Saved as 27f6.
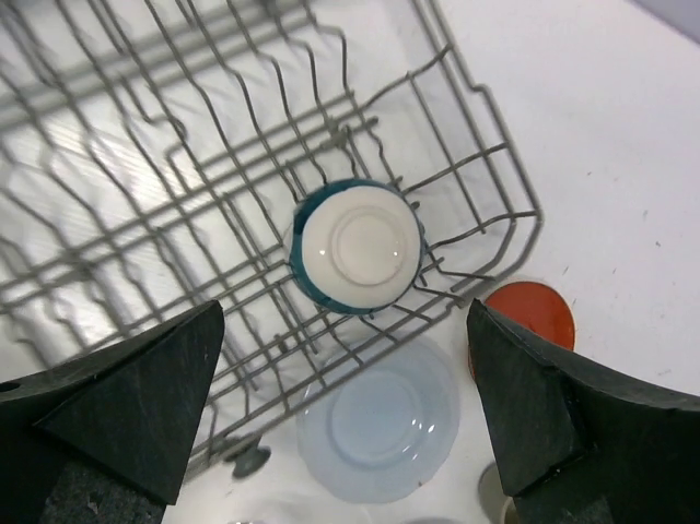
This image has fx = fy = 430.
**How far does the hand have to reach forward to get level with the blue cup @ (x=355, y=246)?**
4.9 inches

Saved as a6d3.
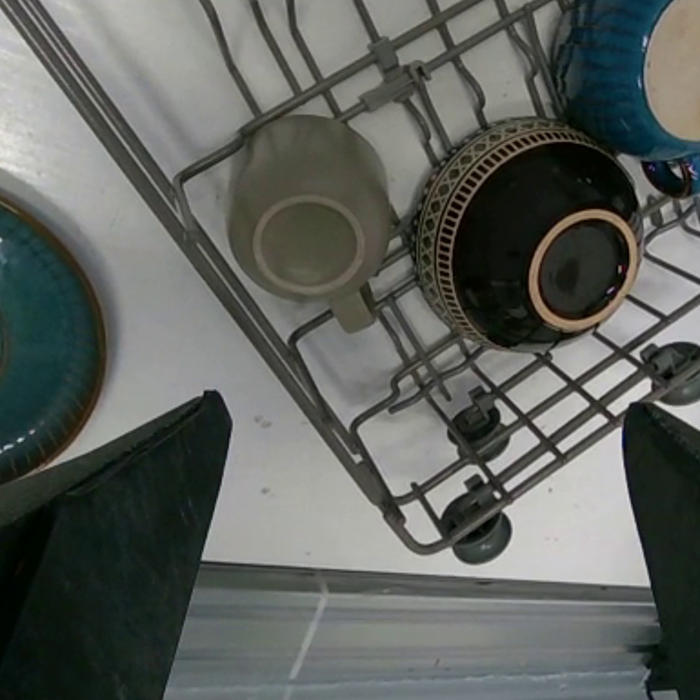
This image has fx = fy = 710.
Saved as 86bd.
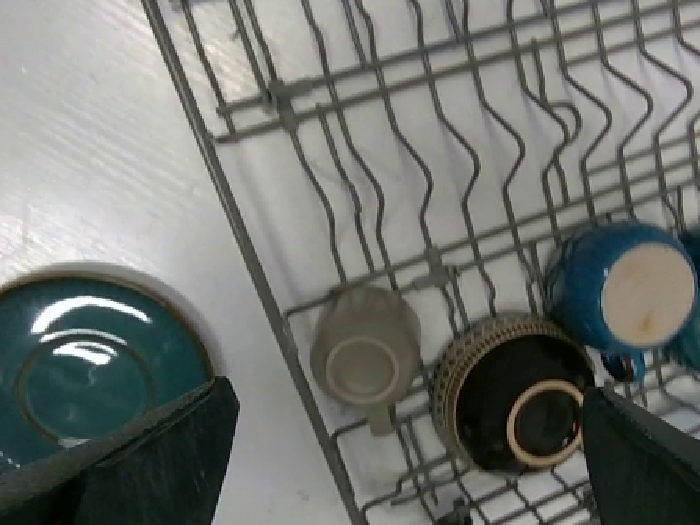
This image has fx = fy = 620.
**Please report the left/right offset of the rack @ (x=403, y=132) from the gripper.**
0.6 inches to the left

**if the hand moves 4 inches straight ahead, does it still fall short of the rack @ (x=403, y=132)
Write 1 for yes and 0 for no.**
1

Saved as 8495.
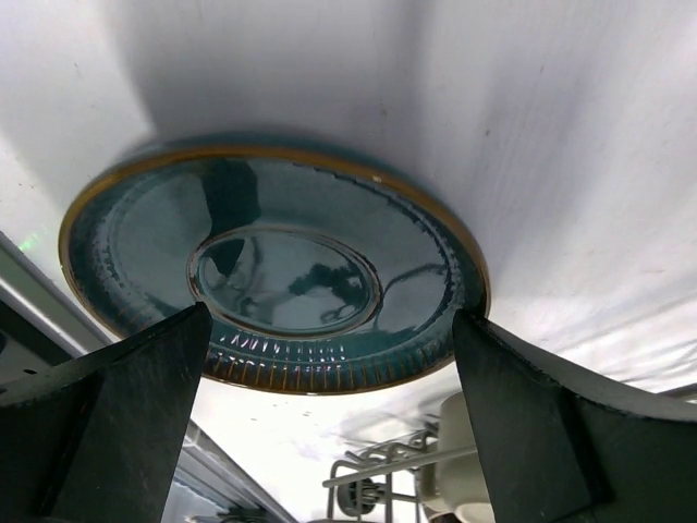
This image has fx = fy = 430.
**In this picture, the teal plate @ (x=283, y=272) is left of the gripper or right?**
left

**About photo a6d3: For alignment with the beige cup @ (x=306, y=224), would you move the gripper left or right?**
left

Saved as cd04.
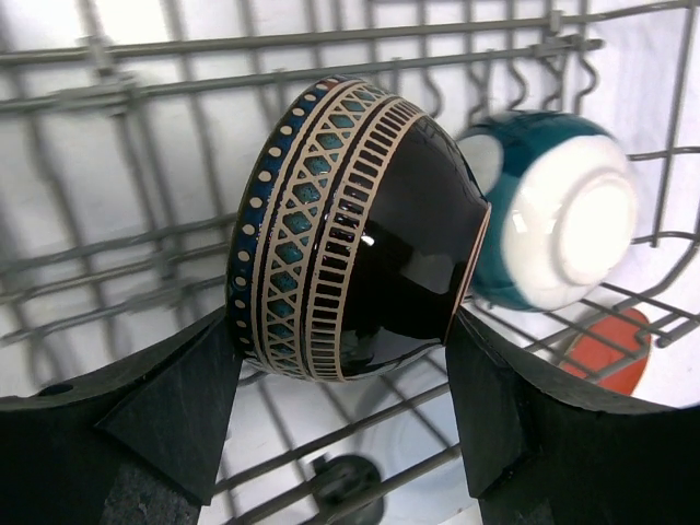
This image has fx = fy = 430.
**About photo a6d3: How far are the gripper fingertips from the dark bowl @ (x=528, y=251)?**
6.0 inches

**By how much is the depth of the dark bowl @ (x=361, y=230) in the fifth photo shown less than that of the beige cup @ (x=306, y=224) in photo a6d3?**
5.8 inches

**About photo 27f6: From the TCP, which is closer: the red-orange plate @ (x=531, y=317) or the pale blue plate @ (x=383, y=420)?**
the pale blue plate

